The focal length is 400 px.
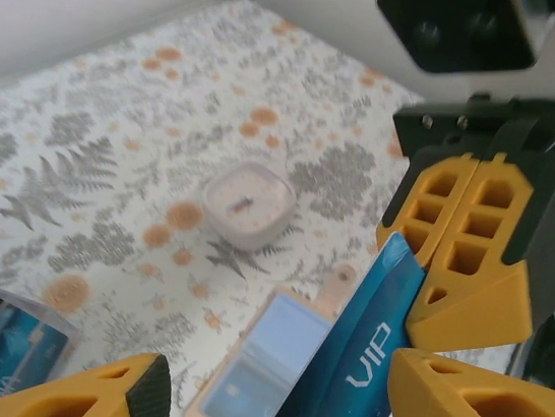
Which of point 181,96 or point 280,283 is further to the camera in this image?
point 181,96

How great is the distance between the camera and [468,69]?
0.140 metres

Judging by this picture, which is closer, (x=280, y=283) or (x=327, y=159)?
(x=280, y=283)

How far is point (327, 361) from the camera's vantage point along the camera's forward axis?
0.357ft

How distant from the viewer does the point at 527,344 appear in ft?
1.403

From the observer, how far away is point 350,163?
0.567 metres

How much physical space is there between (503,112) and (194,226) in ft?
1.175

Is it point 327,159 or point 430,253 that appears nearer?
point 430,253

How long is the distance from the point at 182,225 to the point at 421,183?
0.345 metres

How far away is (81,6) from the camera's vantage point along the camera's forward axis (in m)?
0.643

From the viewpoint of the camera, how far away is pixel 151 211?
1.503ft

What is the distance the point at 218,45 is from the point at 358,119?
278mm

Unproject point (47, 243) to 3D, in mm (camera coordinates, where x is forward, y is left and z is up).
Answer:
(409, 240, -37)

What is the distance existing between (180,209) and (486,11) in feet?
1.287

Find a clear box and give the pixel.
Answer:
(0, 349)

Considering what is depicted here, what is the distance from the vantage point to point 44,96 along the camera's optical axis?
1.786 ft

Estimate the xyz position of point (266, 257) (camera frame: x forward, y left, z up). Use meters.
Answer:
(0.445, 0.012, -0.055)

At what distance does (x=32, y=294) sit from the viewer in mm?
373
